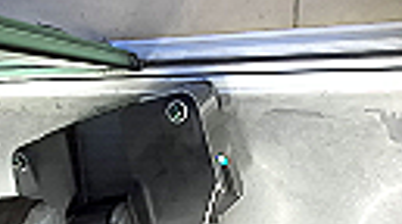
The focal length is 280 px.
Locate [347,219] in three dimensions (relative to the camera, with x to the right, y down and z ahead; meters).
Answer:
(0.441, 0.325, 0.818)

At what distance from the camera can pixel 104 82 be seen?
1.023 m

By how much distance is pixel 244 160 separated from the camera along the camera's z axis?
89.7 cm

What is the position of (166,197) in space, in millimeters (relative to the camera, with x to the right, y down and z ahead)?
(-85, 214, 699)

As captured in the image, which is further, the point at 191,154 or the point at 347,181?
the point at 347,181

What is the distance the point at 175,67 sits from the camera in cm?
93.6

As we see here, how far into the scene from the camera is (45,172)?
2.716 feet

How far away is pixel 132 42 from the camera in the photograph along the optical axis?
975 mm

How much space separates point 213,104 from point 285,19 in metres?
0.336

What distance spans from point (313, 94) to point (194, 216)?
487 millimetres

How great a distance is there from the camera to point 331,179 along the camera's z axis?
826 millimetres

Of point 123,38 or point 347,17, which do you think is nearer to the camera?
point 347,17

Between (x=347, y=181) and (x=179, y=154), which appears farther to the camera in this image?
(x=347, y=181)

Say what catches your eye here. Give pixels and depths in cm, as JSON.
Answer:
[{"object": "pale floor", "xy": [319, 179], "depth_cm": 83.6}]

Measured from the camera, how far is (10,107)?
3.807 ft

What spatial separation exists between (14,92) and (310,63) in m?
1.110

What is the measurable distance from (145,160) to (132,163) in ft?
0.129

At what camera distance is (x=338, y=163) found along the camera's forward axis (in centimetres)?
81.8
